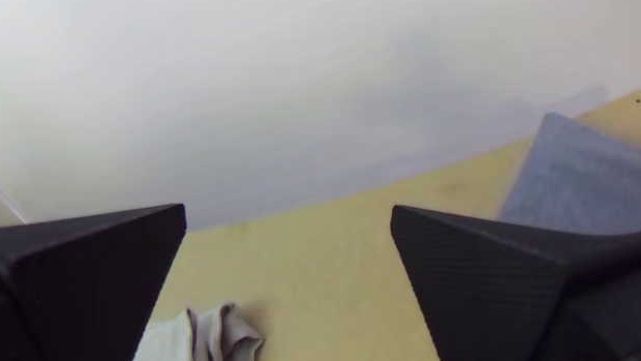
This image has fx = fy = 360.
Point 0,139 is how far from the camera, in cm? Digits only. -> 61.1
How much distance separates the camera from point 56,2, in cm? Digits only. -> 37.8
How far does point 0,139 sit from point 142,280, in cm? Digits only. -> 91.7
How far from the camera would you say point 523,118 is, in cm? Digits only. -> 49.0
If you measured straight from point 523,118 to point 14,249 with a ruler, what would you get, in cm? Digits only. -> 59.0
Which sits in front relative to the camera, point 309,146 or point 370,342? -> point 370,342
